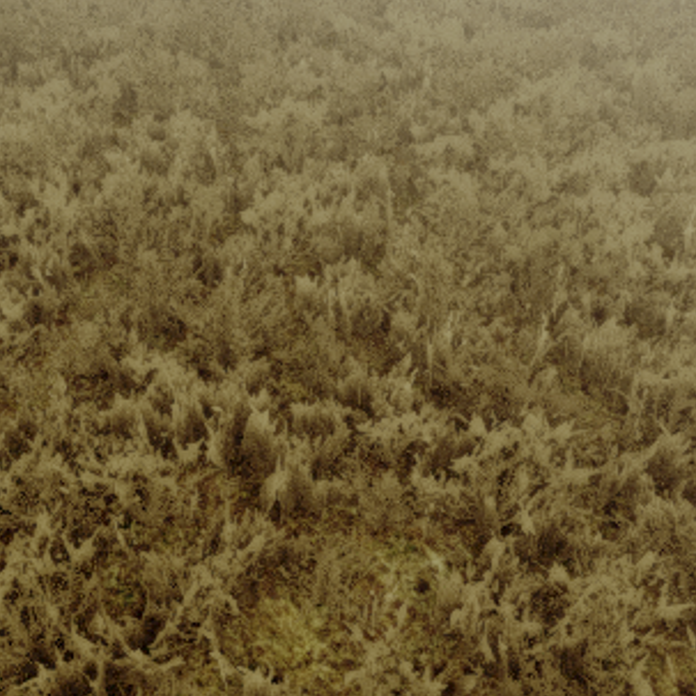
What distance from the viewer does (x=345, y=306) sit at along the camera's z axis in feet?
14.9

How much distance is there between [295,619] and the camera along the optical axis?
139 inches

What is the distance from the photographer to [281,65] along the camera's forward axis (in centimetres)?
682

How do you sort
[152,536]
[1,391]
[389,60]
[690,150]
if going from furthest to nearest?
1. [389,60]
2. [690,150]
3. [1,391]
4. [152,536]

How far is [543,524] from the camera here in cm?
365

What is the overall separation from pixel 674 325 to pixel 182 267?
3091mm

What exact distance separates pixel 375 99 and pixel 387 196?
132 cm

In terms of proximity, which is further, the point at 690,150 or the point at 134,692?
the point at 690,150

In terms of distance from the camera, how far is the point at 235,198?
5489 millimetres

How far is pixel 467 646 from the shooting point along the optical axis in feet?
11.4

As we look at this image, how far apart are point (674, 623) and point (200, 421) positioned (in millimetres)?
2317

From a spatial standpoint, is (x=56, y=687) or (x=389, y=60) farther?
(x=389, y=60)

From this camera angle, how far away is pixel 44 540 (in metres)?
3.27

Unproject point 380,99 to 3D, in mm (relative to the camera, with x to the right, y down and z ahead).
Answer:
(303, -2440, 6924)

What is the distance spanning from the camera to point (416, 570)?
377 cm

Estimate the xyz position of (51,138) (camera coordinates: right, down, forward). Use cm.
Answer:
(-228, -161, 526)

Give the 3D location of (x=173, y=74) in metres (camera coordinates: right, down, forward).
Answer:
(-1.53, -2.41, 6.02)

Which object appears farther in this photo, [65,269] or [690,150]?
[690,150]

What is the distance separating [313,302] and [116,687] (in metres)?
2.41

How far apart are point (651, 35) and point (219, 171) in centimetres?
500

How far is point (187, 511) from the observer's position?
3700mm

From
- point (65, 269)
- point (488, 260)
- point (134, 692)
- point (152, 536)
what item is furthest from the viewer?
point (488, 260)

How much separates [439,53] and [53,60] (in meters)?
3.75
